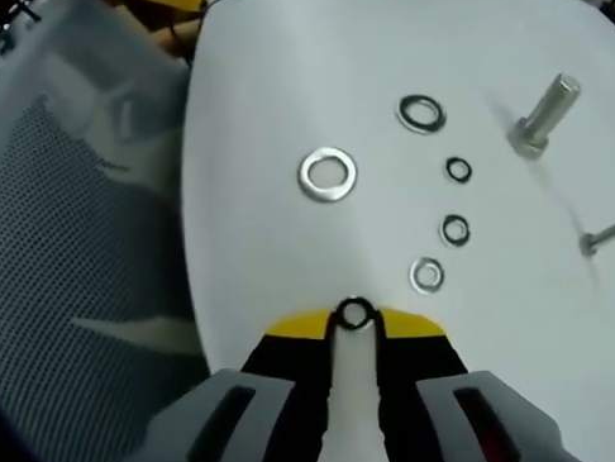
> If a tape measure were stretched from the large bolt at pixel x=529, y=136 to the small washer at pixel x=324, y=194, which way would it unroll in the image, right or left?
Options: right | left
left
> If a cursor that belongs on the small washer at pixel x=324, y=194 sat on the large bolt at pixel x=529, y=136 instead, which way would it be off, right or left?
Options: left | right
right
